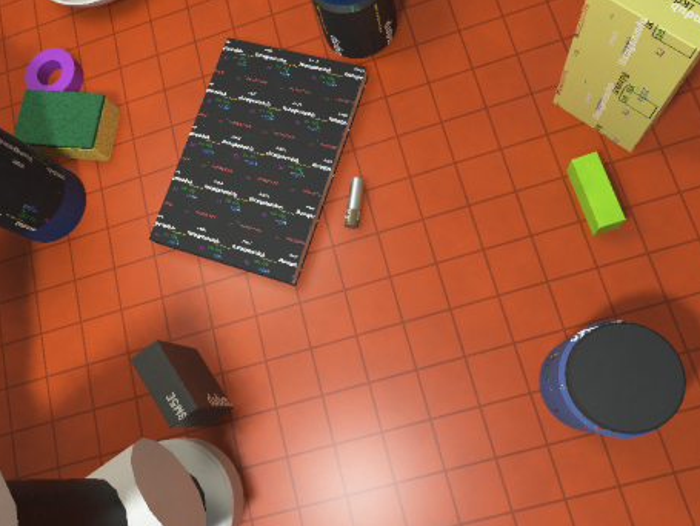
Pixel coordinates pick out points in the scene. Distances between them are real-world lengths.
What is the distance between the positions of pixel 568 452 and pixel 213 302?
367 millimetres

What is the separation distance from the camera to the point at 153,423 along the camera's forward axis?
619 millimetres

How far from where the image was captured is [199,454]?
56.9cm

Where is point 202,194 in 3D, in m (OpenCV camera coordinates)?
(-0.154, -0.071, 0.646)

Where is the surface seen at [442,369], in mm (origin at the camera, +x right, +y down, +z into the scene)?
(86, 100, 585)

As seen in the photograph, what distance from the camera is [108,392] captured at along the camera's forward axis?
2.079 ft

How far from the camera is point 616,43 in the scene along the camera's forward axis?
48.6 centimetres

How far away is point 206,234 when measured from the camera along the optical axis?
63.5 centimetres

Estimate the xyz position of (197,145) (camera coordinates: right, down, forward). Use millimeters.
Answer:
(-162, -124, 660)

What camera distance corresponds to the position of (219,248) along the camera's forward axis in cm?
62.9

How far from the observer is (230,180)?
64.4cm

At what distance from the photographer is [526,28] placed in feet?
2.126

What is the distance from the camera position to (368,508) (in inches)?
22.36
